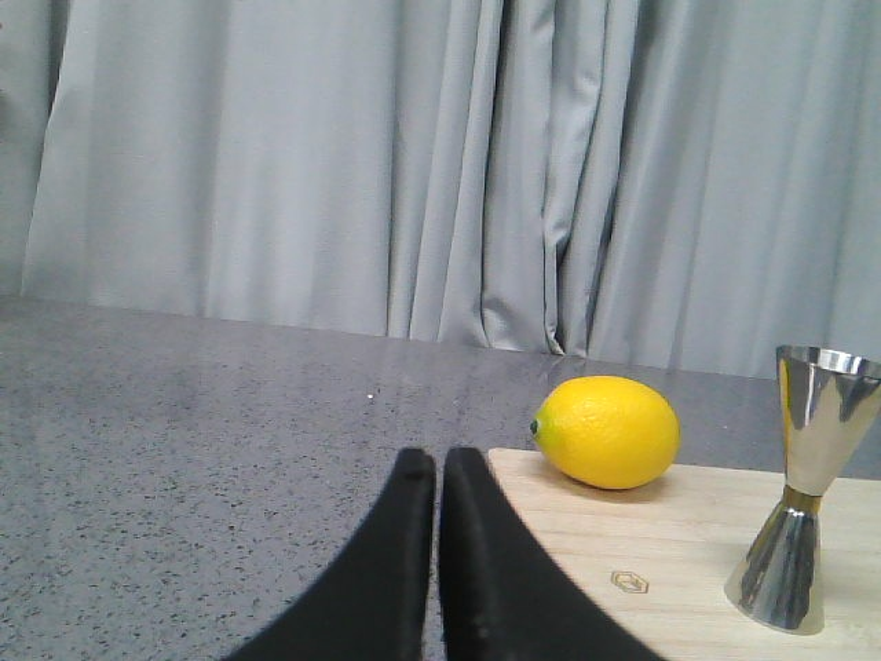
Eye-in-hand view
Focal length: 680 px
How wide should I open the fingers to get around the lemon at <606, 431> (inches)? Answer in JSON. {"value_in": 3.4}
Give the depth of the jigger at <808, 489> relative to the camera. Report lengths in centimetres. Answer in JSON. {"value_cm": 29.4}
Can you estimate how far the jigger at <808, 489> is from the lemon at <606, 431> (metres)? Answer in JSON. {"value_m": 0.105}
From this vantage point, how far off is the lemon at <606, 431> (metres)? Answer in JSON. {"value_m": 0.374}
